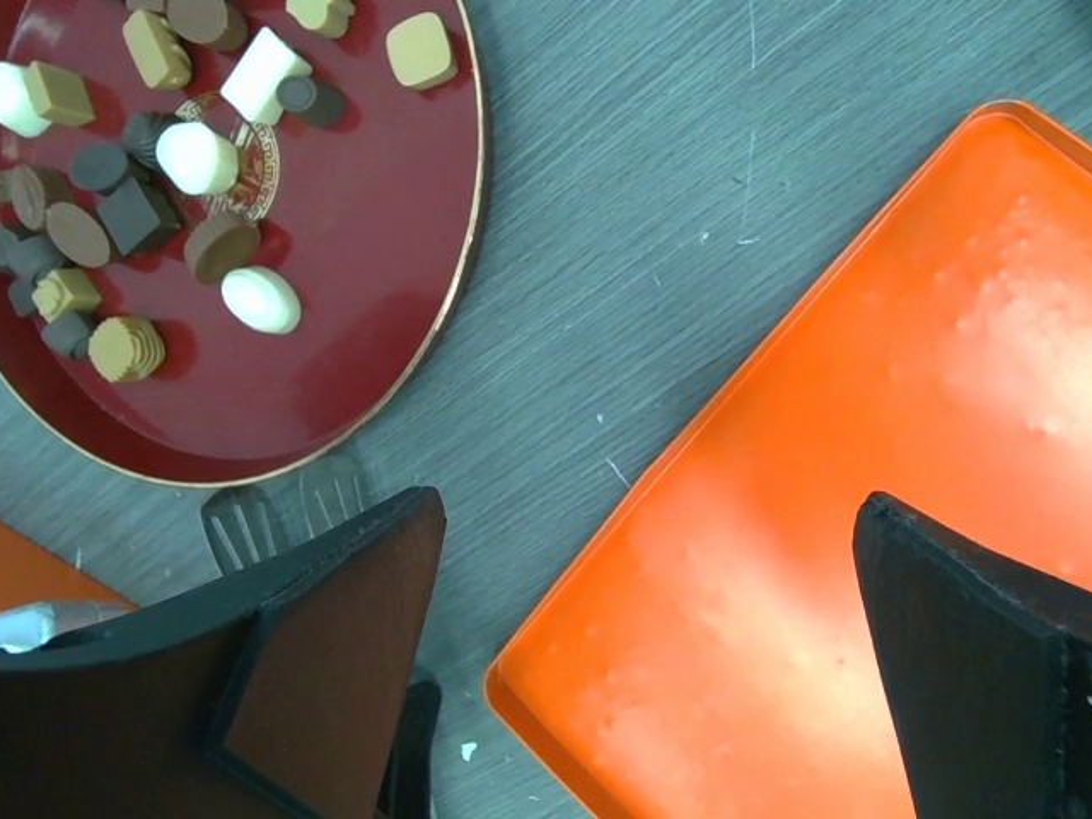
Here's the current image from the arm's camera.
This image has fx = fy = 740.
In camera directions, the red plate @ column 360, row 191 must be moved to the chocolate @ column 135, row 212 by 109 mm to the left, 6 mm down and 8 mm forward.
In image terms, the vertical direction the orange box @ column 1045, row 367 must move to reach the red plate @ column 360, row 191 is up.
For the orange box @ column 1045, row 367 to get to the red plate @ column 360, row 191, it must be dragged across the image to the left.
